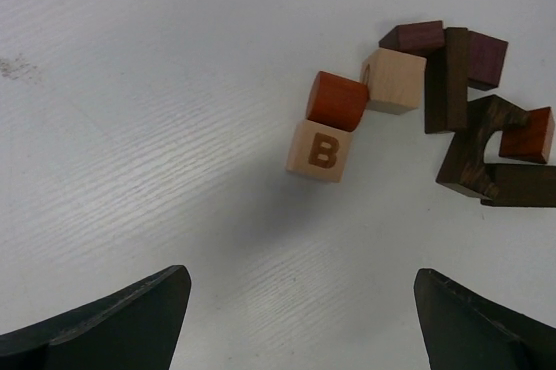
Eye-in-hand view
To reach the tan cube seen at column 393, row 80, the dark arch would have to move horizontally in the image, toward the left.
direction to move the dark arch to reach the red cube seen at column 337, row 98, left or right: left
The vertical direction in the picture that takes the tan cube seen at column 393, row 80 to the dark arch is down.
